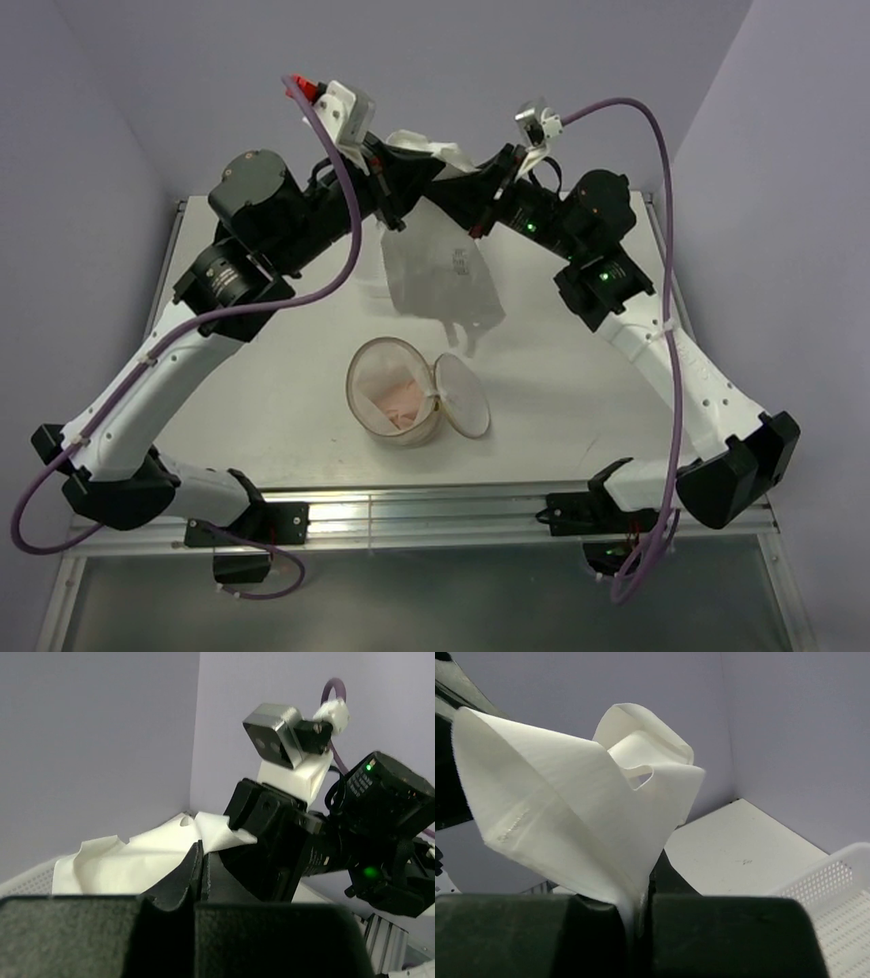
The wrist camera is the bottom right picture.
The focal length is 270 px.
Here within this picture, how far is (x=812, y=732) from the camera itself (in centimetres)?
56.9

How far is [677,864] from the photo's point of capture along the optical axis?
2.534 ft

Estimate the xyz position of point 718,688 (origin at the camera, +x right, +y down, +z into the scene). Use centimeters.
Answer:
(17.8, -36.5, 77.9)

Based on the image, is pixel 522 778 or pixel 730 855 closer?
pixel 522 778

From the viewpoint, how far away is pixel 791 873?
2.149 ft

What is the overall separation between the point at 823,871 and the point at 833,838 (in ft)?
0.48

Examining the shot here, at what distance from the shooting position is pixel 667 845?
848 millimetres

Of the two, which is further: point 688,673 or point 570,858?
point 688,673

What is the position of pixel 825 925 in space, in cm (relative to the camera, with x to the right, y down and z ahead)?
(33.7, 22.6, 53.1)

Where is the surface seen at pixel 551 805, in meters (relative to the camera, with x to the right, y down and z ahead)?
(-0.033, -0.002, 0.083)

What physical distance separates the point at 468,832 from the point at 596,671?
0.53 m

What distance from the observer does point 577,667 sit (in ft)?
2.03

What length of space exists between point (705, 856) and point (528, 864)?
0.72 meters

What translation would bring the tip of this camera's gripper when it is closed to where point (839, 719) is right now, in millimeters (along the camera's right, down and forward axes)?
(349, -196, 351)

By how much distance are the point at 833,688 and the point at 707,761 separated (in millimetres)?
424

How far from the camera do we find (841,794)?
56.7 centimetres

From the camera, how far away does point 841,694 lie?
0.48 metres

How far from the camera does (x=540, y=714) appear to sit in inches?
24.92

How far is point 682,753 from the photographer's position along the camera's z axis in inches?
5.19

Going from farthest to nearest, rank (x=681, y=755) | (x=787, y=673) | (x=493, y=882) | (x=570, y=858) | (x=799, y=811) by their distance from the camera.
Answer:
1. (x=493, y=882)
2. (x=799, y=811)
3. (x=787, y=673)
4. (x=681, y=755)
5. (x=570, y=858)

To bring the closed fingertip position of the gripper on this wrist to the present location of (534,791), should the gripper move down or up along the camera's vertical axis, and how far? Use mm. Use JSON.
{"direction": "up", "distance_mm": 25}

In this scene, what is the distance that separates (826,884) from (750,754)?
1.391 ft

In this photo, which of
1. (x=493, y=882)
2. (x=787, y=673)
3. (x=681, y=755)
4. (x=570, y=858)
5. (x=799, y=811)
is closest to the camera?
(x=570, y=858)

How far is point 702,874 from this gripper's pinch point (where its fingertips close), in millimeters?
604

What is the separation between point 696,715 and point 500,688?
1.667ft

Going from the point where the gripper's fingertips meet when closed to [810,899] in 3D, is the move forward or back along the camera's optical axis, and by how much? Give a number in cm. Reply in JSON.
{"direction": "forward", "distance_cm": 39.2}

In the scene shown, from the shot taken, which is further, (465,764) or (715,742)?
(715,742)
